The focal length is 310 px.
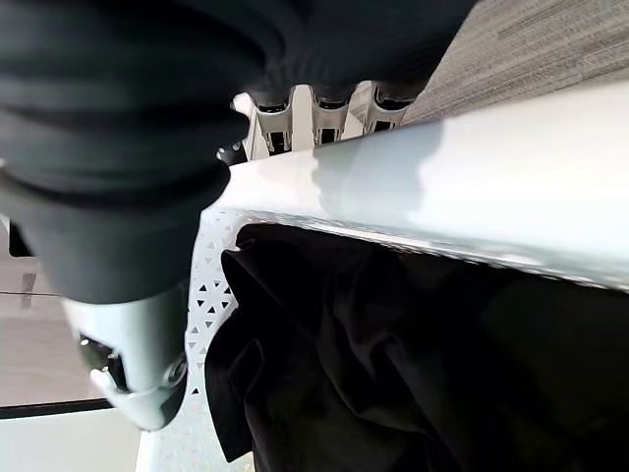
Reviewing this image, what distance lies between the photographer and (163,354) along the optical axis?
0.304 feet

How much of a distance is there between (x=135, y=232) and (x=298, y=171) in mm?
81

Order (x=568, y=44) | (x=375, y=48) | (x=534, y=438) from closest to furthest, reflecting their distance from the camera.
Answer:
(x=375, y=48)
(x=534, y=438)
(x=568, y=44)

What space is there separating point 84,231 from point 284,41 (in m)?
0.06

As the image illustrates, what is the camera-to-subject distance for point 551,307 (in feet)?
0.32

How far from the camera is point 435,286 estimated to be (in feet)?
0.44

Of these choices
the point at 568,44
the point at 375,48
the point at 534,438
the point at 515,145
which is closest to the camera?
the point at 515,145

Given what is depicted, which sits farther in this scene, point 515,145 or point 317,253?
point 317,253

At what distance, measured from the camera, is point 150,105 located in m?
0.05

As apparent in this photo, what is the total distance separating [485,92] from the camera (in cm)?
64.3

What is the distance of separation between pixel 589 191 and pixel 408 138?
0.04 meters

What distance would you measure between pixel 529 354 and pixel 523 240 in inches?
2.87

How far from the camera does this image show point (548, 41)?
0.55 m

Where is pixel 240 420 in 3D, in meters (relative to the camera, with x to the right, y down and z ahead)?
(-0.042, 0.124, 0.226)

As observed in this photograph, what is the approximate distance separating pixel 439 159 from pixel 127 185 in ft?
0.21

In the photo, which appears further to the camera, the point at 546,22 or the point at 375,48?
the point at 546,22

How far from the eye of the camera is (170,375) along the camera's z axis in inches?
3.93

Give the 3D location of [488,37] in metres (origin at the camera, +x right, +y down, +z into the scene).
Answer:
(0.405, -0.452, 0.647)

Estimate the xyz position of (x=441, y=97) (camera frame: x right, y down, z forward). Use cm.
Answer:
(33.9, -36.1, 72.5)

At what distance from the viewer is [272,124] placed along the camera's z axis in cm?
13.8

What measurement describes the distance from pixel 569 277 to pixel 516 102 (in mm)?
61

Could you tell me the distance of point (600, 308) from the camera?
84mm

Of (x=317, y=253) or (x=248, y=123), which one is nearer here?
(x=248, y=123)
